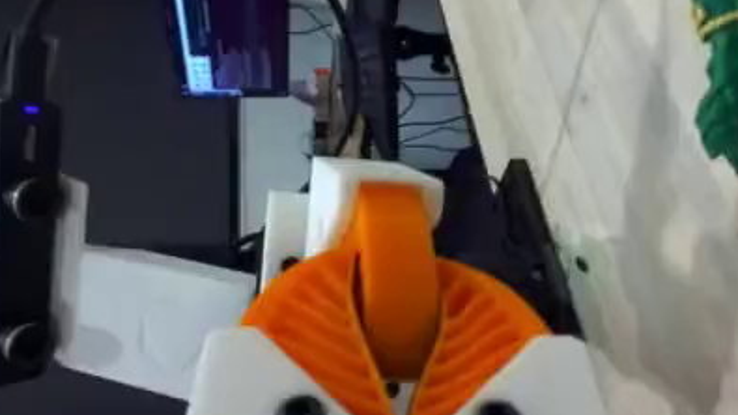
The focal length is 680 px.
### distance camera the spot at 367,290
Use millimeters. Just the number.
174

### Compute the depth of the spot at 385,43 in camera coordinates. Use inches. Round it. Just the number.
35

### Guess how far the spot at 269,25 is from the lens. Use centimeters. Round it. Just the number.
200

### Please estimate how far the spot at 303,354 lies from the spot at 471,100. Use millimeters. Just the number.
499

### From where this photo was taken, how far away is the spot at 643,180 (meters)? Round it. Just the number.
0.35

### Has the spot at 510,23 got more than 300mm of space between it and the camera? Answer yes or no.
yes

